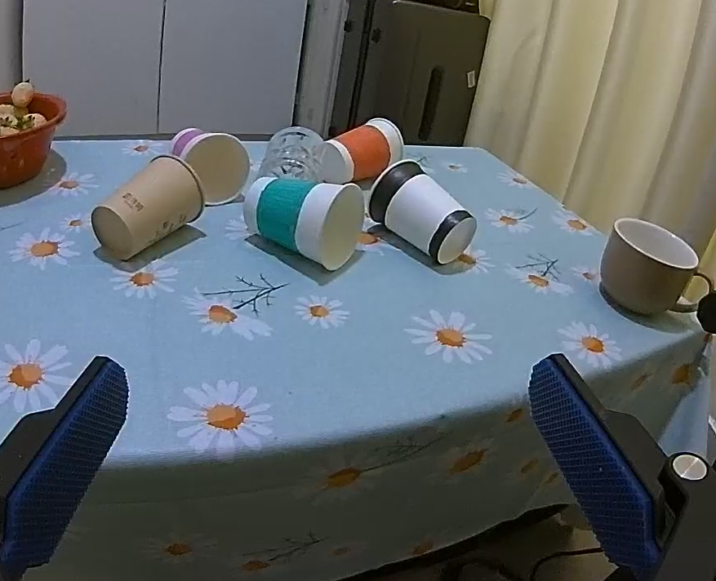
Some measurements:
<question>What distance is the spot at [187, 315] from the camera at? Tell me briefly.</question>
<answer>35.5cm.</answer>
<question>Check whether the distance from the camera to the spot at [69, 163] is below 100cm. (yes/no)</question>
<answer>yes</answer>
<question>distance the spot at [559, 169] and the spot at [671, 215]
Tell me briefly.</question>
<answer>It comes to 39.7cm.</answer>
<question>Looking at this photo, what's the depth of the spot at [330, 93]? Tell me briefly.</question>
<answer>Looks like 159.2cm.</answer>
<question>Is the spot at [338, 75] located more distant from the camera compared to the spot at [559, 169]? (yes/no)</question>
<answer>yes</answer>
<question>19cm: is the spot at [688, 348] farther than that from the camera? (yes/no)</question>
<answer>yes</answer>
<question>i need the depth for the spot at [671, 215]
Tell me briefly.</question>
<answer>About 91.1cm from the camera.</answer>
